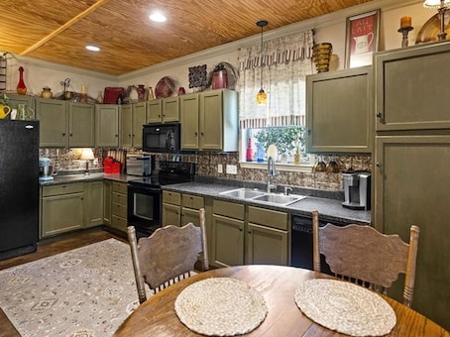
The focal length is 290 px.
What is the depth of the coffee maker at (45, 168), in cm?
427.0
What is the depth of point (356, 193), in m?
2.443
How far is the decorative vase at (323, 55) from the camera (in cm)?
273.8
